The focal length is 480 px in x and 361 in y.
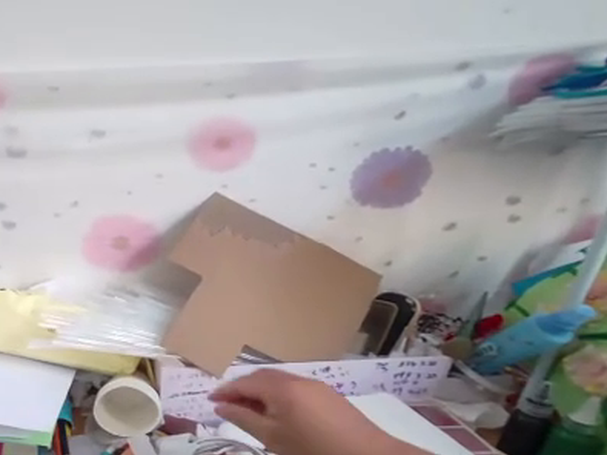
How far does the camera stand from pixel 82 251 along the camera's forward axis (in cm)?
52.8

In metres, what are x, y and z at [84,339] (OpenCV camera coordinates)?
(-0.203, 0.141, 0.420)

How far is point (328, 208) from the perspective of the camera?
64.1 cm

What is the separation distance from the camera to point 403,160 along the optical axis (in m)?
0.659

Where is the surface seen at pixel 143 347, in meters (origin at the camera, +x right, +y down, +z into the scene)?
(-0.151, 0.157, 0.450)

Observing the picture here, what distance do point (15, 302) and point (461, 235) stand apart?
0.557 meters

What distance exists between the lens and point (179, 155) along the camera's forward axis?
554 mm

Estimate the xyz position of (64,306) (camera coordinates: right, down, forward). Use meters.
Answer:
(-0.243, 0.106, 0.456)

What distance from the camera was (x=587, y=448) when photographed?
50.7cm

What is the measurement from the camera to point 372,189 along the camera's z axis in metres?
0.654

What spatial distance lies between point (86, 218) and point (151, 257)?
0.102 m

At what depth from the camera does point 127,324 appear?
1.537 feet

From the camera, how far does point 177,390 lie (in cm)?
47.0

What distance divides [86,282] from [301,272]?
0.255 m

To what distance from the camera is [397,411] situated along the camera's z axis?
1.652ft
